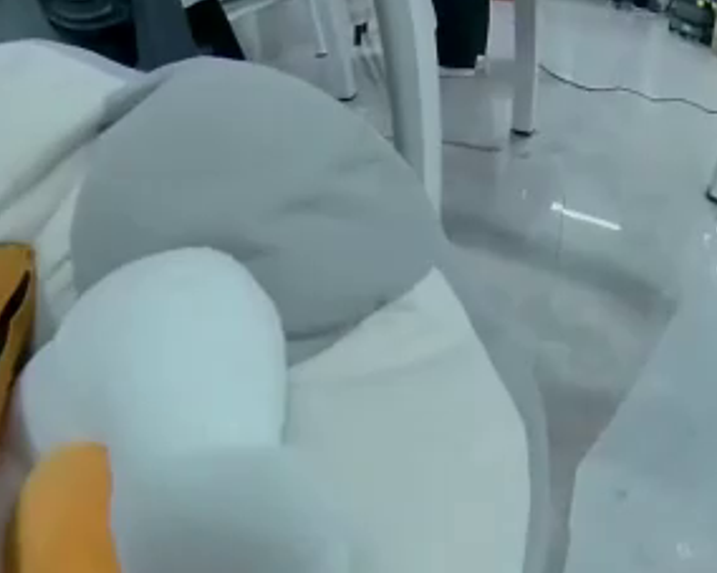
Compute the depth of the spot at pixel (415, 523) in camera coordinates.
15.3 cm.
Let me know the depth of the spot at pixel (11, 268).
The spot at pixel (11, 268) sits about 21.6 cm away.
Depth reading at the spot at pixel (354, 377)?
It's roughly 20.2 cm from the lens.
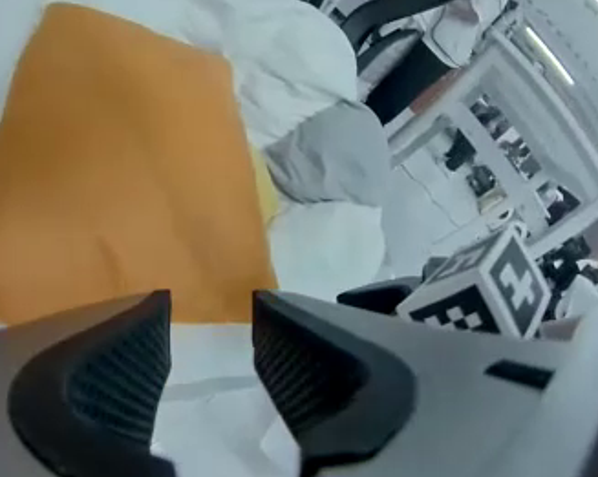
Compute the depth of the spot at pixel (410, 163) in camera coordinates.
216.2 cm.
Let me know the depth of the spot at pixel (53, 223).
The spot at pixel (53, 223) sits about 18.9 cm away.
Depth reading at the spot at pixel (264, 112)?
It's roughly 58.0 cm from the lens.
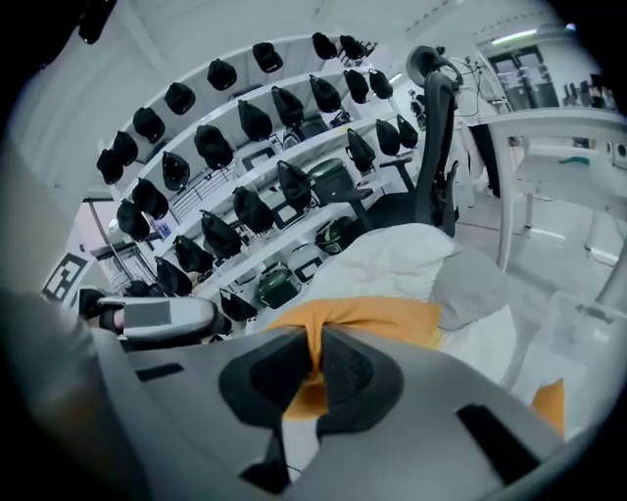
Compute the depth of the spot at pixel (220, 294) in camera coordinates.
74.2 cm.
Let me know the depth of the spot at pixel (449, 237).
The spot at pixel (449, 237) sits about 45.0 cm away.
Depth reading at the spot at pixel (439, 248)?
It's roughly 45.1 cm from the lens.
